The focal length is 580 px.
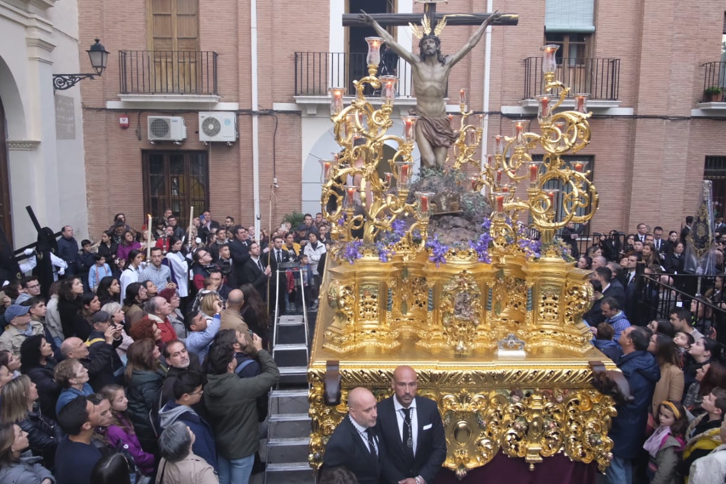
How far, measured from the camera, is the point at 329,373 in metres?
4.31

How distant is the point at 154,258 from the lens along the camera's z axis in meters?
7.82

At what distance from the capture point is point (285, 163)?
13.2 metres

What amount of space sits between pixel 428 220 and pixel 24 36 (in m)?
8.52

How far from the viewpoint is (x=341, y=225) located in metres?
7.07

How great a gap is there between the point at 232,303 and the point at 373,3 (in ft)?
32.3

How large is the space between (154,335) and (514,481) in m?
3.13

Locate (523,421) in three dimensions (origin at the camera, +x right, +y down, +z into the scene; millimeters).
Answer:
(1202, 1341, 4506)

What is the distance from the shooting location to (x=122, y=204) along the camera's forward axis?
43.7 feet

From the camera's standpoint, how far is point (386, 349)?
475 centimetres

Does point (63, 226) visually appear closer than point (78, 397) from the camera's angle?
No

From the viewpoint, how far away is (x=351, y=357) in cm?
458

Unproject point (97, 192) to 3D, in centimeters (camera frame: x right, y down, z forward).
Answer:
(-603, -114, 1313)

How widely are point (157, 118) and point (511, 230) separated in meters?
10.1

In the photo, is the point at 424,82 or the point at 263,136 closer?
the point at 424,82

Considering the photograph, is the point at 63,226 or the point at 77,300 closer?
the point at 77,300

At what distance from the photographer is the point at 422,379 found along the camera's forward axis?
4440mm

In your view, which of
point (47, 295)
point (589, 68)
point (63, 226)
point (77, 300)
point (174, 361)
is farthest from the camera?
point (589, 68)

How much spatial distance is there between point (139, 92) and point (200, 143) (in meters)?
1.71

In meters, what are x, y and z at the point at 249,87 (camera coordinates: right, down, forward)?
(-2.55, -3.48, 12.92)

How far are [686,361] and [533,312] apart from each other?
1.64 metres

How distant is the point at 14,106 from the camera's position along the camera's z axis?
976cm

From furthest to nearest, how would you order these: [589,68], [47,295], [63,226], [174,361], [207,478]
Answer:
[589,68]
[63,226]
[47,295]
[174,361]
[207,478]
